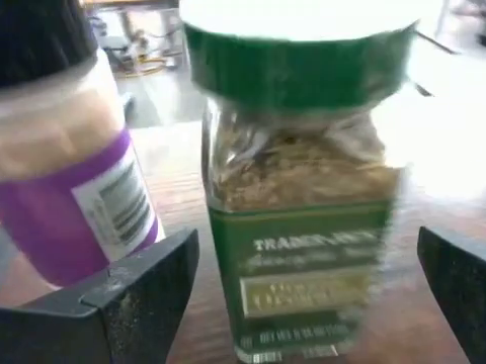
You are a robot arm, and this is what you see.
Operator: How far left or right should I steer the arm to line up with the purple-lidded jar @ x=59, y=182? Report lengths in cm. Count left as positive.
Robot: 7.0
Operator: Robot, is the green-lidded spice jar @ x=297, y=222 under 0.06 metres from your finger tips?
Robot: Yep
